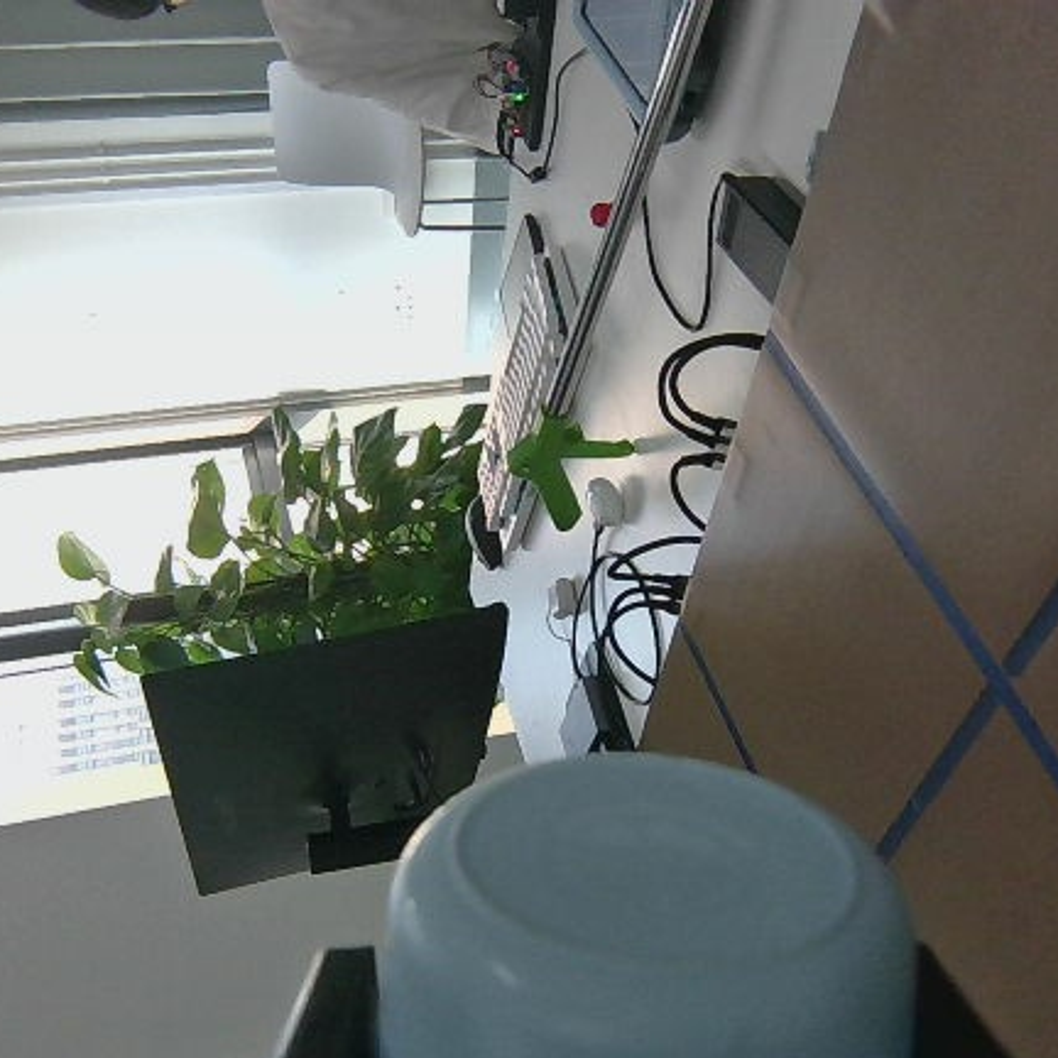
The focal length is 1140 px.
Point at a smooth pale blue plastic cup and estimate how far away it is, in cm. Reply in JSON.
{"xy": [647, 956], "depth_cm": 10.8}
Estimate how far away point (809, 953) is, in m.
0.110
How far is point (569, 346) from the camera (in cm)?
91.4
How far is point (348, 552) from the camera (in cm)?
311.9
